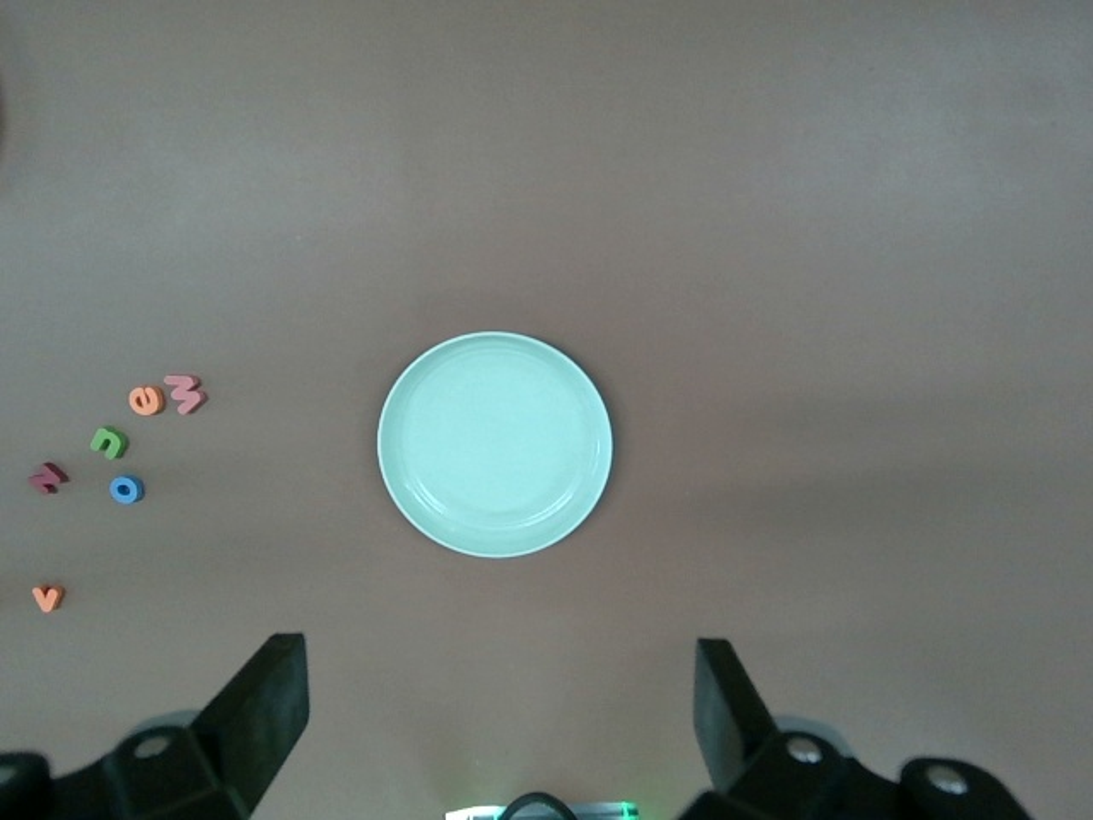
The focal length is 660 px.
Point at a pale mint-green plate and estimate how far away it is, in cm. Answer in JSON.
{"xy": [496, 426], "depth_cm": 57.7}
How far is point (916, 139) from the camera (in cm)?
52.8
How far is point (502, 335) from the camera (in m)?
0.54
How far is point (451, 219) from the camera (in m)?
0.54
